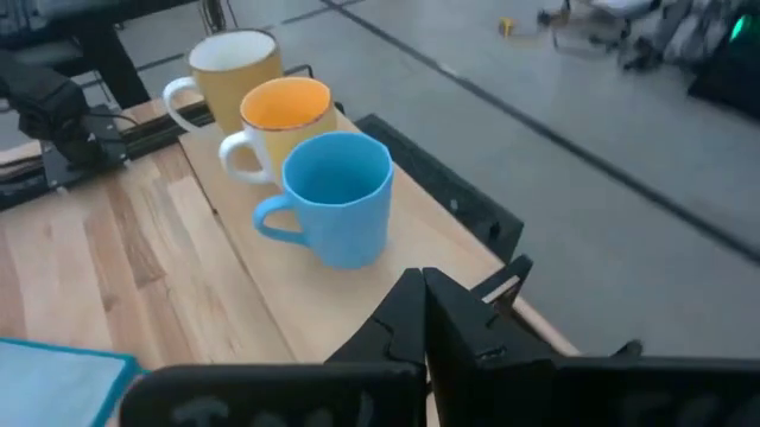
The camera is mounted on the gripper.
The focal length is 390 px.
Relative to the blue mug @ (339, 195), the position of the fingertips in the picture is lower.
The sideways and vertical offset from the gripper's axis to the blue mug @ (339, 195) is 49 mm to the left and 49 mm down.
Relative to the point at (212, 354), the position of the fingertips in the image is higher.
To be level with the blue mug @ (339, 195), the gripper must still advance 237 mm.
